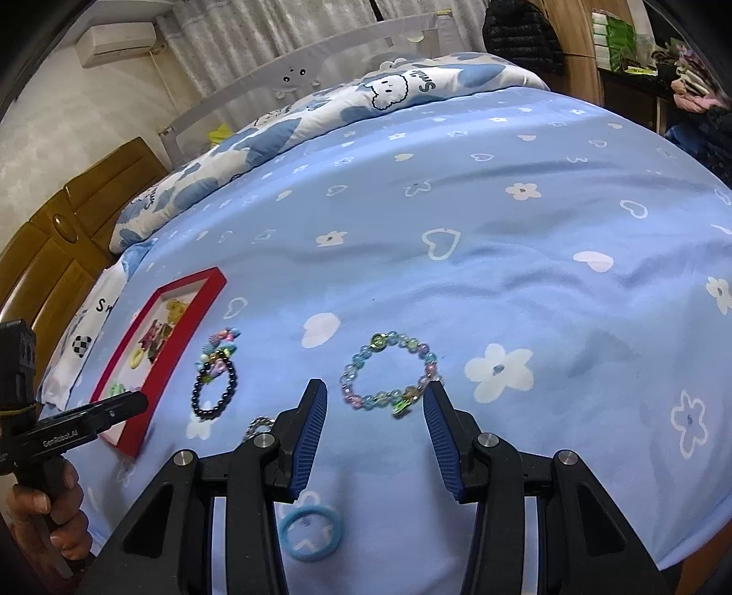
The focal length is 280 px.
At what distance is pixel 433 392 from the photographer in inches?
4.24

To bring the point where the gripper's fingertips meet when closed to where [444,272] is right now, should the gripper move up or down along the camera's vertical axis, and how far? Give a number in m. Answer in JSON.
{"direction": "up", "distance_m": 0.072}

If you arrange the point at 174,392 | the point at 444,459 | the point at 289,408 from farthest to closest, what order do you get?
the point at 174,392, the point at 289,408, the point at 444,459

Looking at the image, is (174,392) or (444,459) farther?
(174,392)

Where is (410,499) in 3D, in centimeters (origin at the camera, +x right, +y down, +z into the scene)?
(2.0, 9.7, 12.4)

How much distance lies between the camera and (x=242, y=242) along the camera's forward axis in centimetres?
43.9

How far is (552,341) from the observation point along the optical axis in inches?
5.90

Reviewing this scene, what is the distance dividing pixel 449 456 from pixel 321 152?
2.525ft

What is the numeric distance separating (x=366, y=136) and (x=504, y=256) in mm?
607

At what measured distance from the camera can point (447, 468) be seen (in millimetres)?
77

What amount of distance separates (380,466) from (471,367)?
3.16 inches

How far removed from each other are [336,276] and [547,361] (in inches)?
8.17

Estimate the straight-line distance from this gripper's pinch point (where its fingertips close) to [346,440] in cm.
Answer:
5.6

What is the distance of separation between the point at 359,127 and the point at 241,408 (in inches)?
33.94

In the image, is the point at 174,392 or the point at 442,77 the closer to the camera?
the point at 174,392

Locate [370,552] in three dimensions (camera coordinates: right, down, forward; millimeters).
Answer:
(0, 125, 108)

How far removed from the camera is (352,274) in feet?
0.898

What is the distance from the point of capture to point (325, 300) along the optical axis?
0.860ft

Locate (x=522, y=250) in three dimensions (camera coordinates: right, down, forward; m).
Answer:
(0.131, -0.055, 0.217)

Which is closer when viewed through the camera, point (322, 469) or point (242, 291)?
point (322, 469)

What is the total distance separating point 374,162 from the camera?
478 mm

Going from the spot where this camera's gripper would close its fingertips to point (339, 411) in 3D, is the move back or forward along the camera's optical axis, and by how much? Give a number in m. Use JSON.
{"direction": "forward", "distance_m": 0.050}

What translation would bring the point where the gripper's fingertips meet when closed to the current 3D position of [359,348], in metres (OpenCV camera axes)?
(-0.010, -0.010, 0.080)

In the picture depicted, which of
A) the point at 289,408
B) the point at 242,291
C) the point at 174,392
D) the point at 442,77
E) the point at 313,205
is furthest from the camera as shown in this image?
the point at 442,77

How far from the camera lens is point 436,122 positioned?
56.5 cm

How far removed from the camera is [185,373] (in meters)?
0.264

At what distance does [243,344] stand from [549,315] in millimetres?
269
